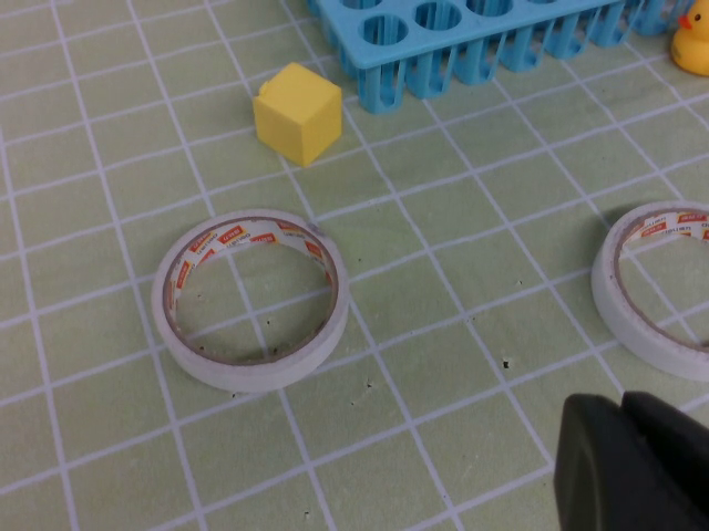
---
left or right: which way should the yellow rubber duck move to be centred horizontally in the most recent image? Left
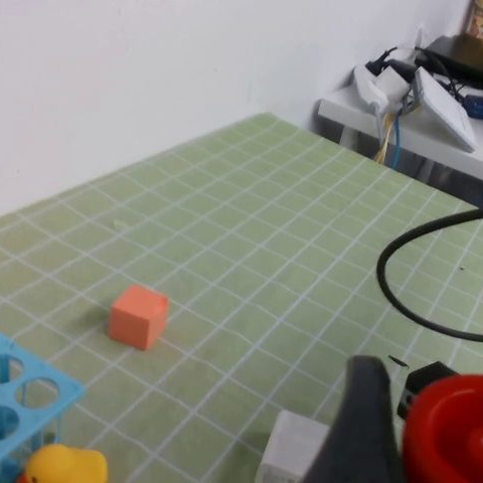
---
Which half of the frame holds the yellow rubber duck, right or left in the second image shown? Left
